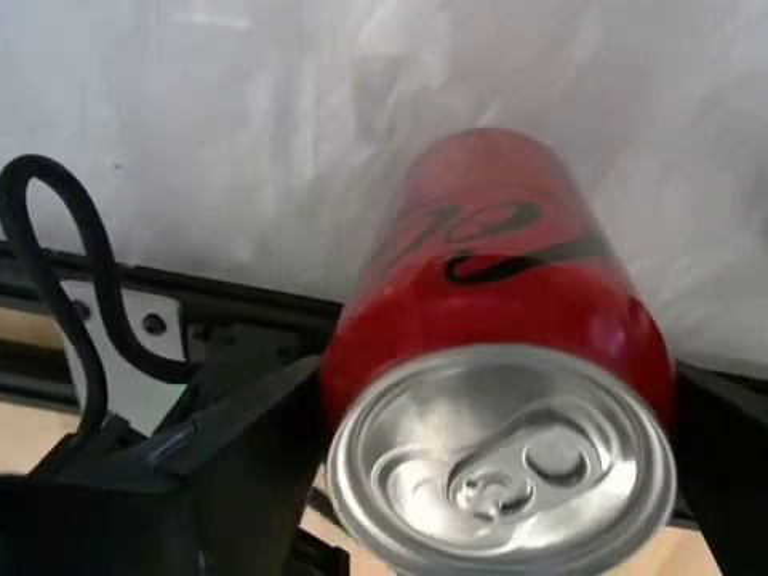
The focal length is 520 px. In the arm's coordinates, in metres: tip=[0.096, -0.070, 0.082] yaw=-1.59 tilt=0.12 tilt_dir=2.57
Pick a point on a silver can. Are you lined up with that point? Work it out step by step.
Silver can: pixel (503, 464)
Spot straight below the gripper: (475, 383)
Error right in the image ≈ 0.004 m
Error up in the image ≈ 0.009 m, ignoring height (the point only appears below the landing spot because of the viewpoint)
Image right, in the arm's axes = (cos(yaw), sin(yaw)) = (cos(-1.59), sin(-1.59)) = (-0.019, -1.000)
Image up, in the arm's axes = (-sin(yaw), cos(yaw)) = (1.000, -0.019)
Move = error right × image right + error up × image up = 0.004 × (-0.019, -1.000) + 0.009 × (1.000, -0.019) = (0.009, -0.004) m
Goal = tip + move = (0.096, -0.070) + (0.009, -0.004) = (0.105, -0.074) m
Distance to move = √(0.009² + (-0.004)²) = 0.010 m
Lined up (within 0.02 m)? 0.010 < 0.02, so yes
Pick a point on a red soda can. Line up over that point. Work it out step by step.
Red soda can: pixel (498, 373)
Spot straight below the gripper: (475, 383)
Error right in the image ≈ 0.003 m
Error up in the image ≈ 0.023 m
Image right, in the arm's axes = (cos(yaw), sin(yaw)) = (cos(-1.59), sin(-1.59)) = (-0.019, -1.000)
Image up, in the arm's axes = (-sin(yaw), cos(yaw)) = (1.000, -0.019)
Move = error right × image right + error up × image up = 0.003 × (-0.019, -1.000) + 0.023 × (1.000, -0.019) = (0.023, -0.003) m
Goal = tip + move = (0.096, -0.070) + (0.023, -0.003) = (0.119, -0.073) m
Distance to move = √(0.023² + (-0.003)²) = 0.023 m
Lined up already (within 0.02 m)? 0.023 ≥ 0.02, so no
